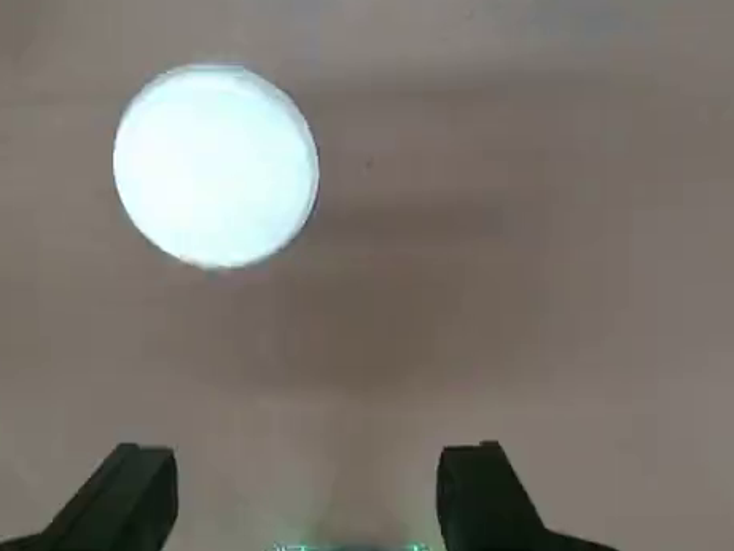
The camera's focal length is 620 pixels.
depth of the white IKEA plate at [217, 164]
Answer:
Approximately 51.7 cm.
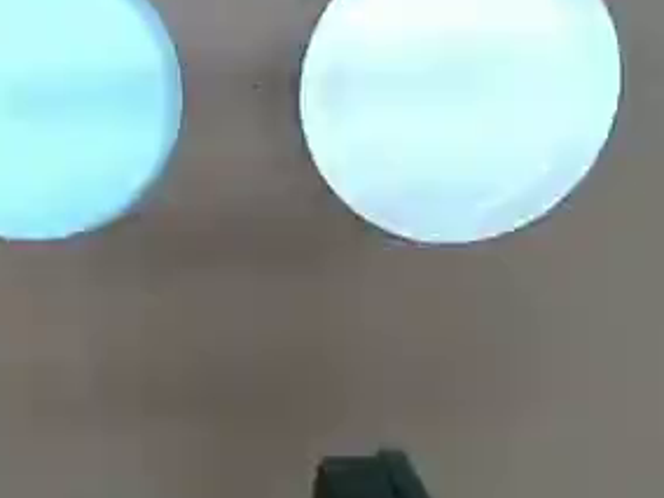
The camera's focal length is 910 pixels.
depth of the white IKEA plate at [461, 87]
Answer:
Approximately 53.6 cm.
